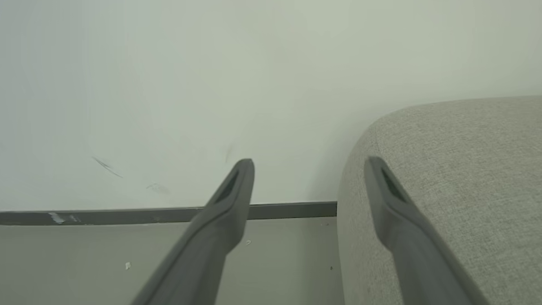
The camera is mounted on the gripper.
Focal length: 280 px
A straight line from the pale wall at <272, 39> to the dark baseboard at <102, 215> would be 553 millimeters long.
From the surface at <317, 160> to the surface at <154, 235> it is 393 millimeters.
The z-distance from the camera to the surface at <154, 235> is 622 millimeters.
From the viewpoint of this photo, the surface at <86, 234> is 652 millimeters away.
